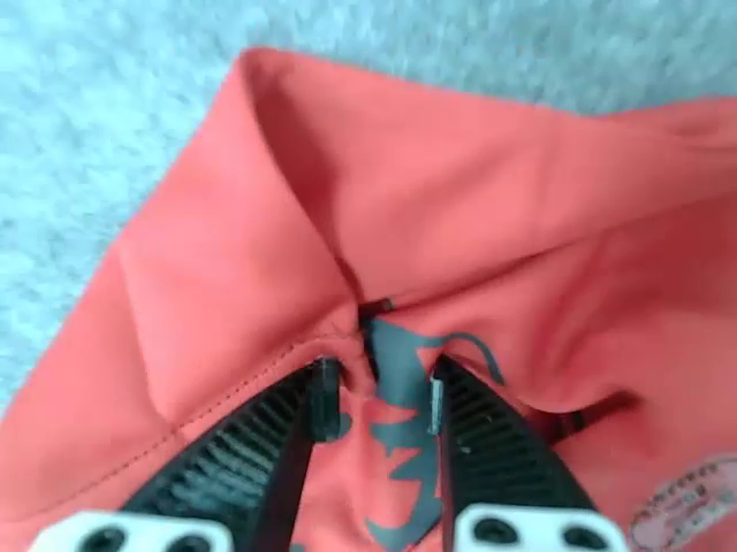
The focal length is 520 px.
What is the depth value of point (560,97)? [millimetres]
Measured from the camera, point (560,97) is 107 mm away.
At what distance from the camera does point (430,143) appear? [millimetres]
Measured from the camera, point (430,143) is 103 mm away.
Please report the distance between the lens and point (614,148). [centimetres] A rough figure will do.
Point (614,148) lies at roughly 10 cm from the camera.
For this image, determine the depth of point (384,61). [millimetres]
Looking through the camera, point (384,61) is about 104 mm away.
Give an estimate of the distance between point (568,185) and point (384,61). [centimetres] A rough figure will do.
Measured point to point, point (568,185) and point (384,61) are 4 cm apart.
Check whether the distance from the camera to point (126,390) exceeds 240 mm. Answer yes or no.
No
